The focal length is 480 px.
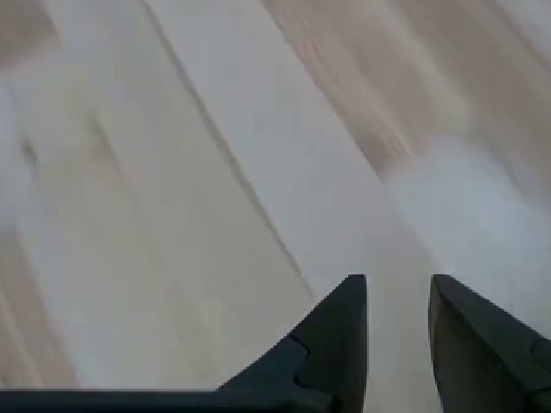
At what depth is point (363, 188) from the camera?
0.179 metres

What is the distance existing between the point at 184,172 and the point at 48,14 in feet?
0.380

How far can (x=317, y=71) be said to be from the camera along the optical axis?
19.9cm

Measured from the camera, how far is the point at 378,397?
157 millimetres

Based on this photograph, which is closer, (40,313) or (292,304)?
(292,304)

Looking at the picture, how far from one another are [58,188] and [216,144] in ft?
0.235

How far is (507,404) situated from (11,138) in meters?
0.236

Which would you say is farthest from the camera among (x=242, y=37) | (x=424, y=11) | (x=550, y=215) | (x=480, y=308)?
(x=242, y=37)

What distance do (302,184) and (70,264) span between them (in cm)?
10.0

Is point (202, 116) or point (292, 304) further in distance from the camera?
point (202, 116)

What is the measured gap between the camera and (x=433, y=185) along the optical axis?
0.171 m

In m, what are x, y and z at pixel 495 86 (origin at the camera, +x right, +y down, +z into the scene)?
(0.084, -0.046, 0.174)

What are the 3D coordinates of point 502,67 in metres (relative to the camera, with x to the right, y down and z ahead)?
(0.088, -0.054, 0.175)

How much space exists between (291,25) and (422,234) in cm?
10.7

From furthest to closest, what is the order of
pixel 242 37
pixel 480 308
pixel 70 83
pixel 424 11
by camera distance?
pixel 70 83 → pixel 242 37 → pixel 424 11 → pixel 480 308

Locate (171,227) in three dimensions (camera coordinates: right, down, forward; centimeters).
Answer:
(-4.0, 0.8, 19.9)

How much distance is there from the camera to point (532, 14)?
0.177 meters

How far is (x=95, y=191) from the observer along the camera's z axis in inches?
8.43

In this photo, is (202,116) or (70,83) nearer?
(202,116)

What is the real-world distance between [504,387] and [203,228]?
0.478 feet

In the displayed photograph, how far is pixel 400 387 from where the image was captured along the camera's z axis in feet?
0.511

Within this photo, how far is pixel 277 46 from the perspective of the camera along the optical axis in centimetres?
20.8

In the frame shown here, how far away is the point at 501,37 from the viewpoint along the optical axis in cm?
17.9
